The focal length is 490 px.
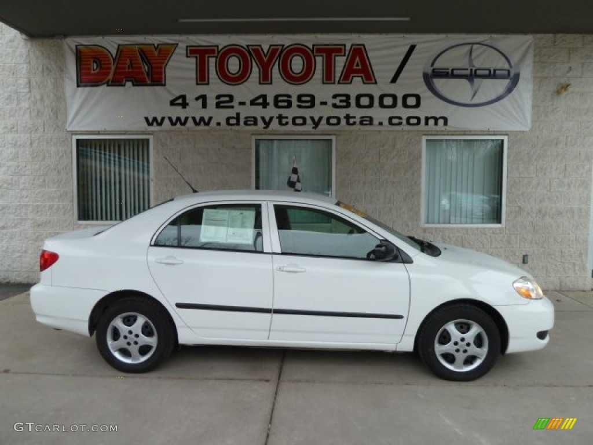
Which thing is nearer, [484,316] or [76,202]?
[484,316]

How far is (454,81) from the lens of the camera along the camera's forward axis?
24.2 feet

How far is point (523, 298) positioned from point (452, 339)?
2.24 feet

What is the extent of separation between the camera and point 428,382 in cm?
412

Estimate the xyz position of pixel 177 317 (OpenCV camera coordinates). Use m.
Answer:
(-1.02, 0.81, 4.18)

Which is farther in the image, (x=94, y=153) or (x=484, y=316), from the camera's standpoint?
(x=94, y=153)

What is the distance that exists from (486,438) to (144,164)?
6.30 m

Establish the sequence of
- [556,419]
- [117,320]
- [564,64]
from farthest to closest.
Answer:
[564,64] > [117,320] > [556,419]

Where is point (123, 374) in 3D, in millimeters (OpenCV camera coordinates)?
(-1506, 1319, 4258)

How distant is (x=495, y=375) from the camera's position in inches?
169

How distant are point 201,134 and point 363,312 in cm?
454

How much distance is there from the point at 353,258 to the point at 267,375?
4.19 feet

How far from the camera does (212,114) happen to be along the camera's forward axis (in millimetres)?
7477

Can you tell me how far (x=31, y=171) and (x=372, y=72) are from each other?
5544mm

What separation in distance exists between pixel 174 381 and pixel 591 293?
6.40 m

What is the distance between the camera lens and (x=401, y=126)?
7.44 metres

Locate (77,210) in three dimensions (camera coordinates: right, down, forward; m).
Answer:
(-3.50, -0.19, 7.80)

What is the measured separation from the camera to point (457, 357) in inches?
162

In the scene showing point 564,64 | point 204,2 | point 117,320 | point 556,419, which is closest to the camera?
point 556,419

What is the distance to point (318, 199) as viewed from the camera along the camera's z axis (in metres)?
4.52

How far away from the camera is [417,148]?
24.6 feet

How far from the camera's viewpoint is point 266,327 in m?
4.14

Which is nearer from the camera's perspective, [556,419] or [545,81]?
[556,419]
